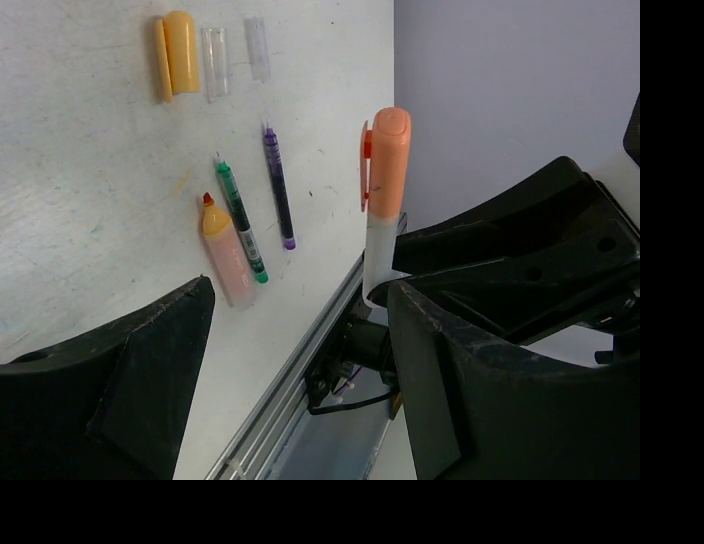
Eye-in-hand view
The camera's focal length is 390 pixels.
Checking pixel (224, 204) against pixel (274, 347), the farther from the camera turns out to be pixel (274, 347).
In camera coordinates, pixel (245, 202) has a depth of 307 mm.
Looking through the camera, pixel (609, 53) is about 478 mm away.
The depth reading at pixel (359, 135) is 487 mm.
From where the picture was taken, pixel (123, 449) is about 83 mm away.
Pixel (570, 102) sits 522 mm from the camera.
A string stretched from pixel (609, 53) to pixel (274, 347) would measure 532 mm.
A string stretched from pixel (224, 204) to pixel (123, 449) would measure 215 mm.
